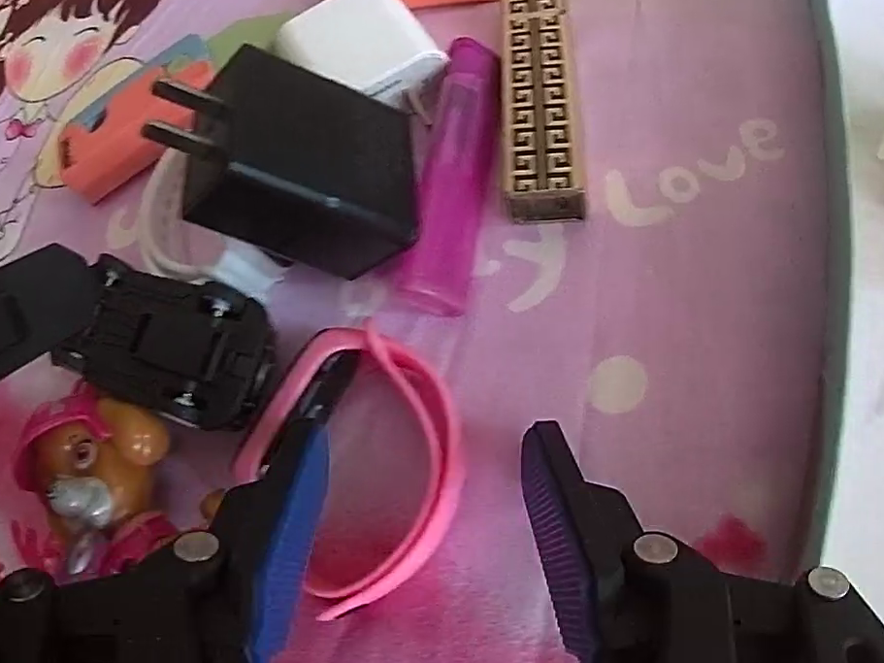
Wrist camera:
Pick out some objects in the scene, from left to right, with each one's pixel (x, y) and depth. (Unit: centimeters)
- toy dog figurine: [92, 459], 12.5 cm
- black power adapter: [290, 161], 12.3 cm
- pink wristband: [425, 394], 13.5 cm
- purple marker: [435, 277], 14.1 cm

